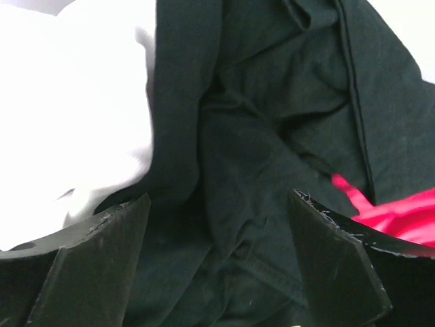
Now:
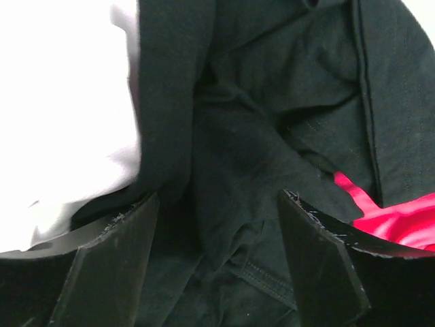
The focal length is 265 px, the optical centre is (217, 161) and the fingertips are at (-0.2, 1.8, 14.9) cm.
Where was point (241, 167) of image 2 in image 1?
[245, 167]
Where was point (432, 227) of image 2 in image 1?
[427, 226]
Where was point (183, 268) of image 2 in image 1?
[193, 257]
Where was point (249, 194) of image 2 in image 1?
[253, 192]
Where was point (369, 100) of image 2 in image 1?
[358, 107]
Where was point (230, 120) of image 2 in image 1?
[236, 124]
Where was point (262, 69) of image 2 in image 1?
[264, 79]
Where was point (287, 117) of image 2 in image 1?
[287, 123]
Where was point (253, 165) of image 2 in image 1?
[256, 166]
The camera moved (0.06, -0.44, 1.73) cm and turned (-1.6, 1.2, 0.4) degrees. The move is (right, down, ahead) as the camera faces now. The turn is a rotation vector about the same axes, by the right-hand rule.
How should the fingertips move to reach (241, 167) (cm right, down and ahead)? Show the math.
Match in image 1: (245, 167)
Lens distortion: small
Corrected for the turn = (245, 167) rotated by (1.6, -1.2, -0.4) degrees = (239, 159)
Disparity in y = 159 - 167 = -8 px, too small to triangulate
Estimated depth ~ 15.5 cm
Right of the camera = (x - centre x) * depth / focal length = (241 - 217) * 15.5 / 265 = 1.4 cm
Down from the camera = (y - centre y) * depth / focal length = (167 - 161) * 15.5 / 265 = 0.4 cm
Offset = (right, down, depth) - fingertips = (1.4, 0.4, 15.5) - (-0.2, 1.8, 14.9) = (1.6, -1.4, 0.6) cm
Between the fingers? maybe
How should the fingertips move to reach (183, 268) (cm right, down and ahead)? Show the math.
Match in image 1: (193, 257)
Lens distortion: small
Corrected for the turn = (193, 257) rotated by (1.6, -1.2, -0.4) degrees = (188, 249)
Disparity in y = 249 - 268 = -19 px
Pixels from centre = 249 - 161 = 88 px
Depth = (focal length * move down - pixels from centre * move ahead) / disparity = (265 * (-0.44) - 88 * 1.73) / (-19) = (-116.6 - 152.24) / (-19) = -268.84 / (-19) = 14.1 cm
Right of the camera = (x - centre x) * depth / focal length = (183 - 217) * 14.1 / 265 = -1.8 cm
Down from the camera = (y - centre y) * depth / focal length = (268 - 161) * 14.1 / 265 = 5.7 cm
Offset = (right, down, depth) - fingertips = (-1.8, 5.7, 14.1) - (-0.2, 1.8, 14.9) = (-1.6, 3.9, -0.8) cm
Between the fingers? no
